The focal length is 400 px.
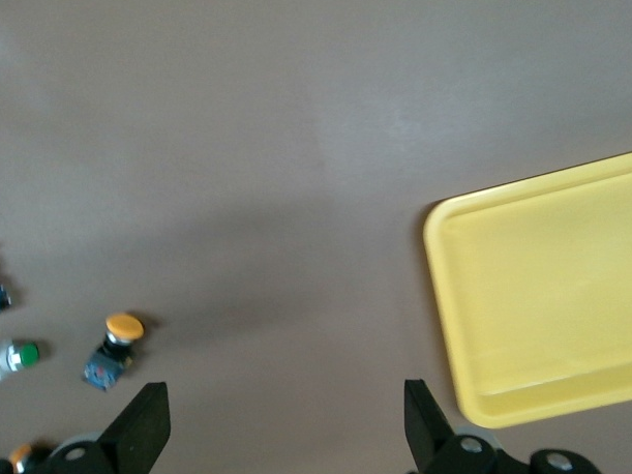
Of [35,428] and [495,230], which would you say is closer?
[495,230]

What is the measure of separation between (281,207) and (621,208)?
370 mm

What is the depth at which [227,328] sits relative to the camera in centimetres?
45.8

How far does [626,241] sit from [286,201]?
1.239 feet

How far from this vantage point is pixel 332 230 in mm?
441

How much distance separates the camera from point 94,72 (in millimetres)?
419

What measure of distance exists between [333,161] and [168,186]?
7.17 inches

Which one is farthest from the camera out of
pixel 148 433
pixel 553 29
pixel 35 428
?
pixel 35 428

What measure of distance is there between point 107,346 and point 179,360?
0.263ft

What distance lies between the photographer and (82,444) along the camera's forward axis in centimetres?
10.6

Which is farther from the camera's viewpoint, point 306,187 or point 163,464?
point 163,464

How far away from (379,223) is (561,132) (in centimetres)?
21.3

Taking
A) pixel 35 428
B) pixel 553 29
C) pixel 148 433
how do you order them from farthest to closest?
1. pixel 35 428
2. pixel 553 29
3. pixel 148 433

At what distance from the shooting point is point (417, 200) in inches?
17.13

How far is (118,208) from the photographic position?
1.442ft

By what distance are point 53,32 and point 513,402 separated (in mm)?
642

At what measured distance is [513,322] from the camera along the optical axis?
45.4 centimetres

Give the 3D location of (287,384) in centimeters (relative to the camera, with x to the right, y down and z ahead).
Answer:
(-3.4, 17.4, 46.8)

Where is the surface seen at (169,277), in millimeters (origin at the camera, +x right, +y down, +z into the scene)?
(-166, 46, 451)

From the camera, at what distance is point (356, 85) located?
41.8 centimetres

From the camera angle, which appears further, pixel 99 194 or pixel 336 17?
pixel 99 194

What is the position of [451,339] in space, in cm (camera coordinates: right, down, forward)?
(14.7, 11.2, 43.2)

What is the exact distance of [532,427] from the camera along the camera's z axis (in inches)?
18.58
